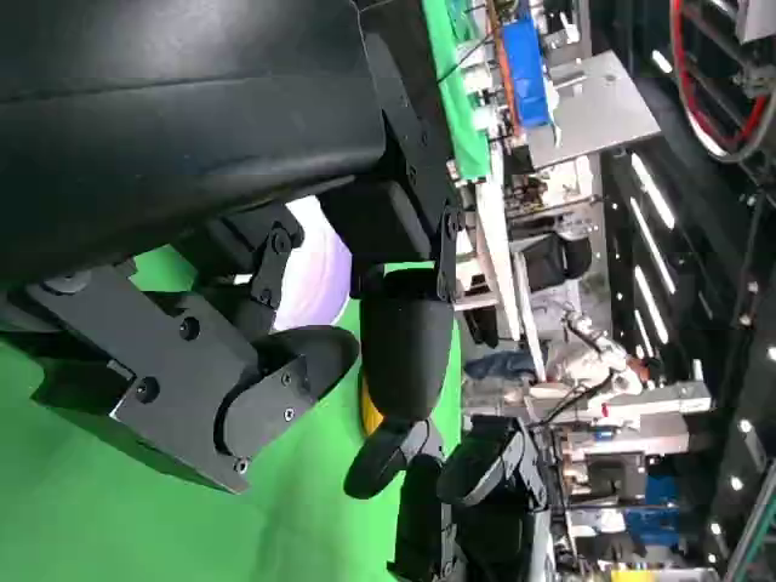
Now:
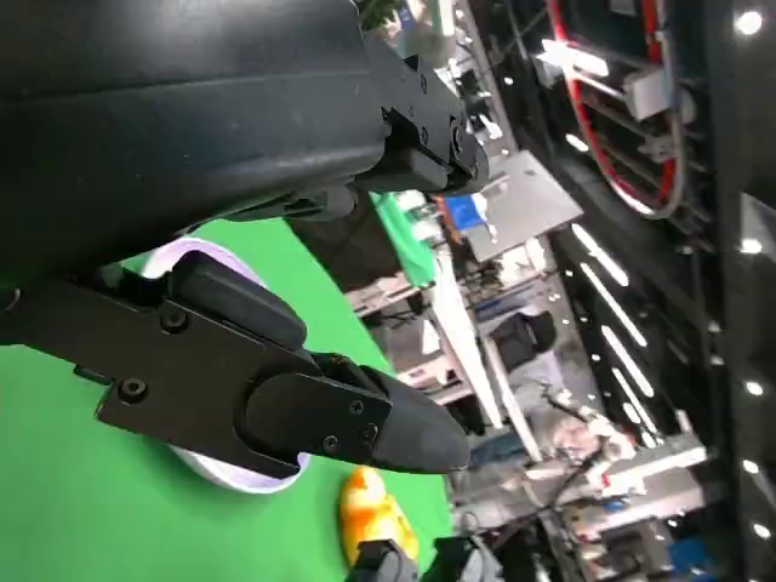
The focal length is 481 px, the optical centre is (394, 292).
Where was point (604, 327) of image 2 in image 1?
[637, 267]
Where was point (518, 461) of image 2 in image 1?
[524, 377]
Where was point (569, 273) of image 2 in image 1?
[614, 205]
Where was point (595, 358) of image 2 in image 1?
[618, 296]
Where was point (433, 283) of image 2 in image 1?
[483, 179]
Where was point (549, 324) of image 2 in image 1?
[587, 251]
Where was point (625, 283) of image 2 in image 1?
[670, 225]
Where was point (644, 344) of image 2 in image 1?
[673, 292]
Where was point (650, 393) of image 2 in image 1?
[665, 340]
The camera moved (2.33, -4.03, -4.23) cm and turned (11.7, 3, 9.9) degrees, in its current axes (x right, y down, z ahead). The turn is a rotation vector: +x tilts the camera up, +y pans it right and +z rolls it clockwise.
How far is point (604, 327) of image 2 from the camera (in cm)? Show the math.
In image 1: (637, 267)
Lens distortion: small
Corrected for the turn = (637, 267) rotated by (-11.7, -3, -9.9) degrees = (607, 326)
Parallax in x = 607 - 604 = 3 px, too small to triangulate
Depth ~ 578.1 cm
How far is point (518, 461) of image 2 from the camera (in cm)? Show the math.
In image 1: (524, 377)
Lens distortion: small
Corrected for the turn = (524, 377) rotated by (-11.7, -3, -9.9) degrees = (525, 458)
Parallax in x = 525 - 518 = 7 px, too small to triangulate
Depth ~ 290.3 cm
